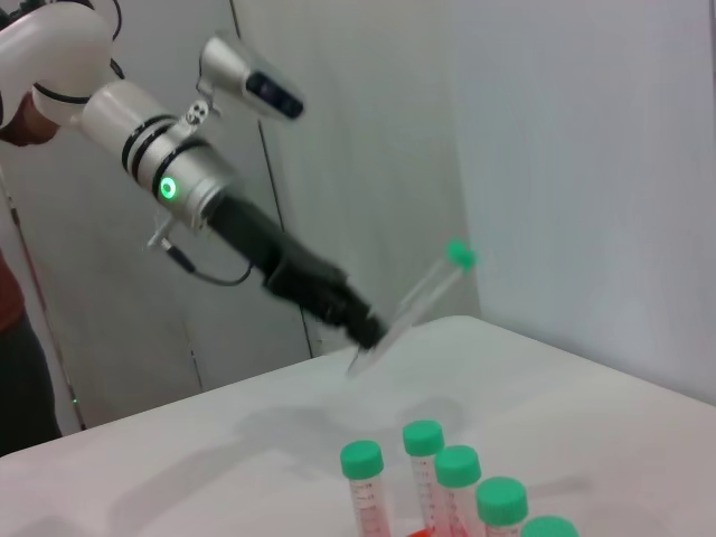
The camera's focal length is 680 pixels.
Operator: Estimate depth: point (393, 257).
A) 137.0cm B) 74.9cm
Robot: A
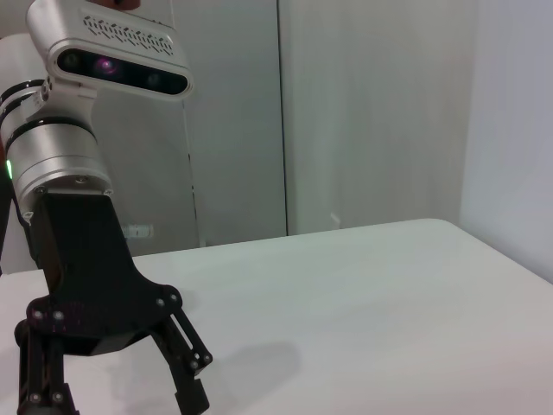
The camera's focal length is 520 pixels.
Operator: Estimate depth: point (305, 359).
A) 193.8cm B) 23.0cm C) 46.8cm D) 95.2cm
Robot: C
